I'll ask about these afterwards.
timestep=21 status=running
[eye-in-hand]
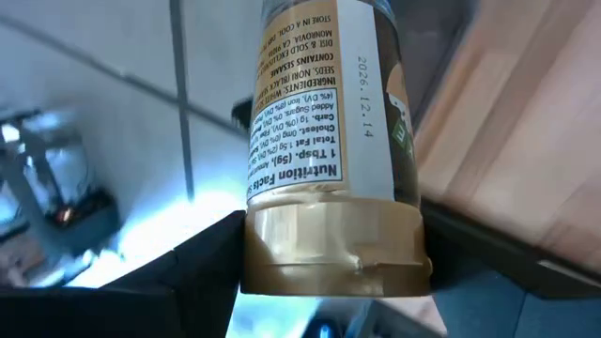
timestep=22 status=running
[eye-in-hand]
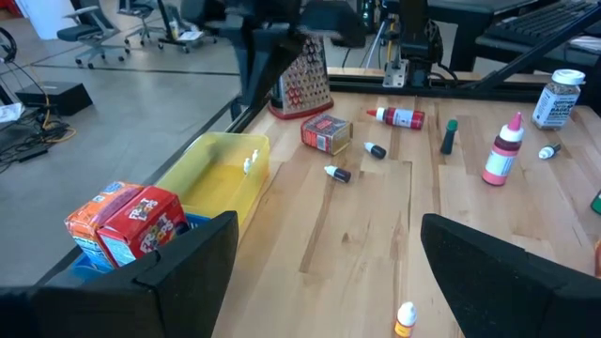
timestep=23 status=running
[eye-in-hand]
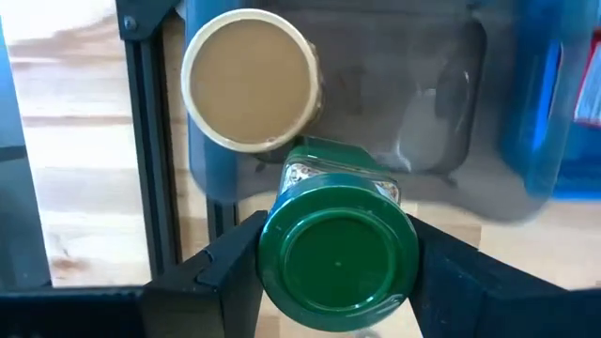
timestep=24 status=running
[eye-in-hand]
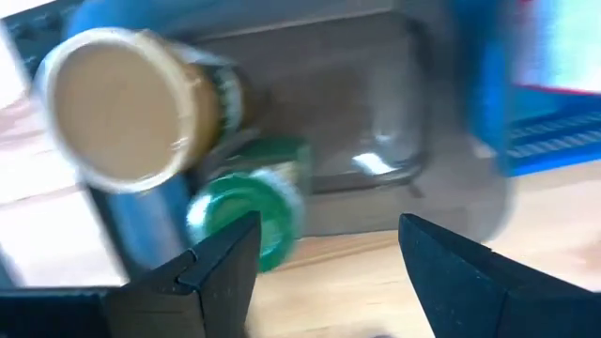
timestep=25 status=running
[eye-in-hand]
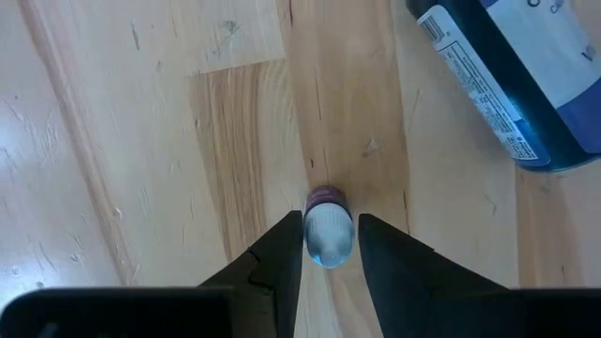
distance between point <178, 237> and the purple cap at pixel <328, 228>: 8 cm
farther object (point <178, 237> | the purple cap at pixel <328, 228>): point <178, 237>
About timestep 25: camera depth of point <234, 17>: 12 cm
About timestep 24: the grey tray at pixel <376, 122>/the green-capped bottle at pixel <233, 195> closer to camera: the green-capped bottle
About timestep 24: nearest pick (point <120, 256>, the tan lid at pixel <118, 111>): the tan lid at pixel <118, 111>
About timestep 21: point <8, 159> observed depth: 225 cm
